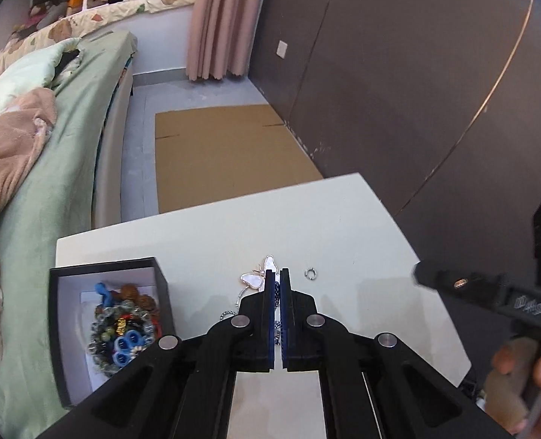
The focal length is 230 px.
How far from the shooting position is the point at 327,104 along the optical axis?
2.848 ft

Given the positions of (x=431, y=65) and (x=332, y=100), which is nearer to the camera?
(x=431, y=65)

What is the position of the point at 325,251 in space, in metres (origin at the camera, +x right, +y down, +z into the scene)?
(0.065, 0.038, 0.264)

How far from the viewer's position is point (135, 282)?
0.18 metres

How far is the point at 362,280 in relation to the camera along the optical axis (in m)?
0.25

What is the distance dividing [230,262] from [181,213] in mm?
82

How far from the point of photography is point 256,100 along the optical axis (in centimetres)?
132.6

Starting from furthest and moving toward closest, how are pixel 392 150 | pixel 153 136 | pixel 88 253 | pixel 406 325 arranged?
pixel 153 136, pixel 392 150, pixel 406 325, pixel 88 253

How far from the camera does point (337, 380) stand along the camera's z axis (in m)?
0.05

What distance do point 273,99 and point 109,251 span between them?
131.1cm

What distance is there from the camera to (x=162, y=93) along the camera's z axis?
47.84 inches

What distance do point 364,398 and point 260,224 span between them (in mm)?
230

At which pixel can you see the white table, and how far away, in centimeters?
[350,240], 27.9 centimeters

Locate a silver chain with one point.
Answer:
(277, 328)

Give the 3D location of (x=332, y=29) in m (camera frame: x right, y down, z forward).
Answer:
(0.250, -0.781, 0.688)

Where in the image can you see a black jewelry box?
(61,340)

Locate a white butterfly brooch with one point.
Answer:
[255, 276]

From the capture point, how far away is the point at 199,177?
0.88 m

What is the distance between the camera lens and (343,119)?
814mm

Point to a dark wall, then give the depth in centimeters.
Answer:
(405, 89), 52.8 centimeters

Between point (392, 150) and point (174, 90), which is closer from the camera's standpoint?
point (392, 150)

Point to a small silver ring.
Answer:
(311,274)

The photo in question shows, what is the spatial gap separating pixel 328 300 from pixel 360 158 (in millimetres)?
690
